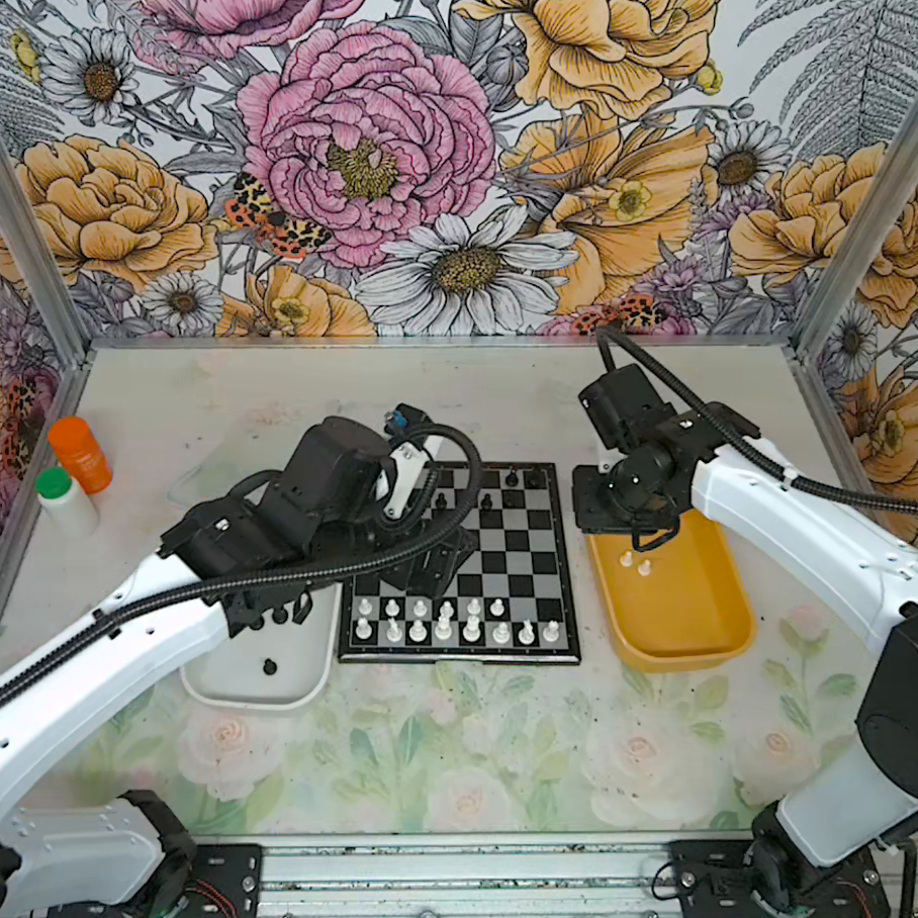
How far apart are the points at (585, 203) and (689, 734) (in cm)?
70.3
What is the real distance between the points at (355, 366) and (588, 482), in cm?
53.7
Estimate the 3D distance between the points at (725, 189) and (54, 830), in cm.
106.9
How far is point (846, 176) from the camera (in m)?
1.067
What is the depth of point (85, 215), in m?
1.105
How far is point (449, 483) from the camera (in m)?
1.058
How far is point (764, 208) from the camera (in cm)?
111.0
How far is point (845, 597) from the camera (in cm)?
50.5
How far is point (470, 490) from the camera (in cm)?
54.4
